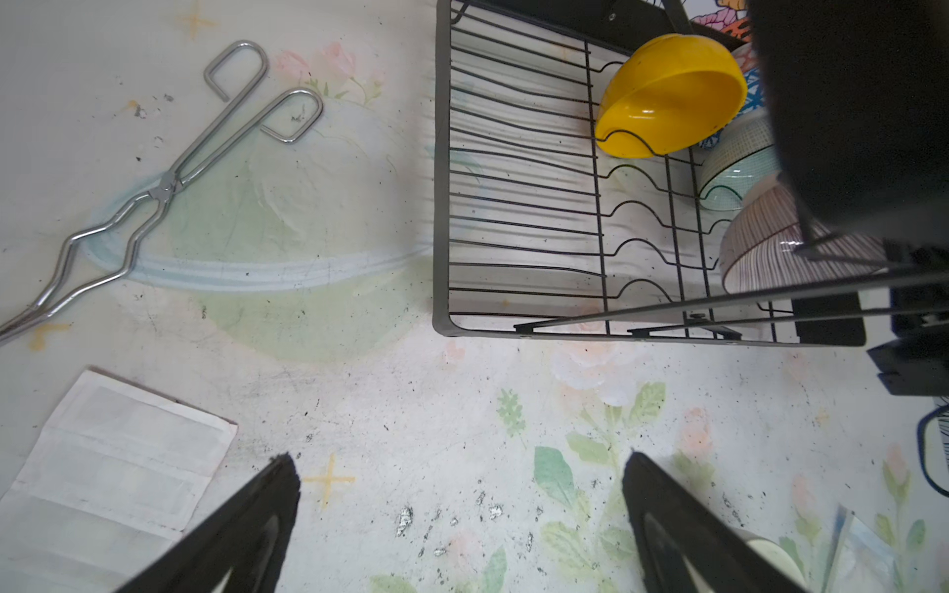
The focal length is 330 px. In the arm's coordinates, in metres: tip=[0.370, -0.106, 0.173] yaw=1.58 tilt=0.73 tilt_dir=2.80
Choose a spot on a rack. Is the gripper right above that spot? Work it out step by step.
Rack: pixel (578, 239)
Where the gripper would land: (396, 409)
Offset right in the image ≈ 0.165 m
Offset up in the image ≈ 0.136 m
Image right, in the arm's axes = (cos(yaw), sin(yaw)) = (cos(1.58), sin(1.58)) = (-0.009, 1.000)
Image up, in the arm's axes = (-sin(yaw), cos(yaw)) = (-1.000, -0.009)
Move = offset right · image right + offset up · image up = 0.165 · (-0.009, 1.000) + 0.136 · (-1.000, -0.009) = (-0.137, 0.164) m
Target = tip + move = (0.370, -0.106) + (-0.137, 0.164) = (0.233, 0.058) m
Distance to move = √((-0.137)² + 0.164²) = 0.214 m
Lined up (within 0.02 m)? 0.214 ≥ 0.02, so no
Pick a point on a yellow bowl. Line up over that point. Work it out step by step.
Yellow bowl: pixel (677, 91)
Where the gripper would land: (396, 409)
Offset right in the image ≈ 0.234 m
Offset up in the image ≈ 0.252 m
Image right, in the arm's axes = (cos(yaw), sin(yaw)) = (cos(1.58), sin(1.58)) = (-0.009, 1.000)
Image up, in the arm's axes = (-sin(yaw), cos(yaw)) = (-1.000, -0.009)
Move = offset right · image right + offset up · image up = 0.234 · (-0.009, 1.000) + 0.252 · (-1.000, -0.009) = (-0.254, 0.232) m
Target = tip + move = (0.370, -0.106) + (-0.254, 0.232) = (0.116, 0.126) m
Distance to move = √((-0.254)² + 0.232²) = 0.344 m
Lined up before moving (within 0.02 m)? 0.344 ≥ 0.02, so no
